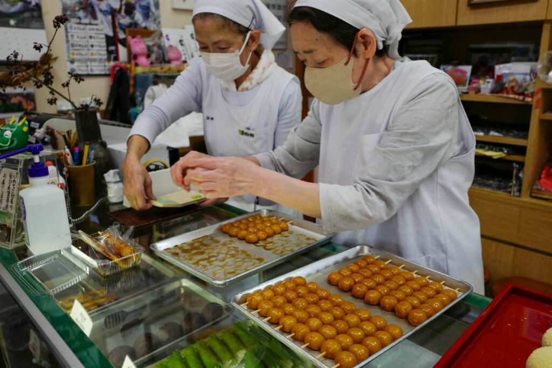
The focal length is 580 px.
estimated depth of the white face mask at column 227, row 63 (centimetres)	166
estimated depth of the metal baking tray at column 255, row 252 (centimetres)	127
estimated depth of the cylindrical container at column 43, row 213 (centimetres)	124
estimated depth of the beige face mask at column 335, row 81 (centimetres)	127
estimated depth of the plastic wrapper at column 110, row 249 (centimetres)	123
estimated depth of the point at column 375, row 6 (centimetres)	118
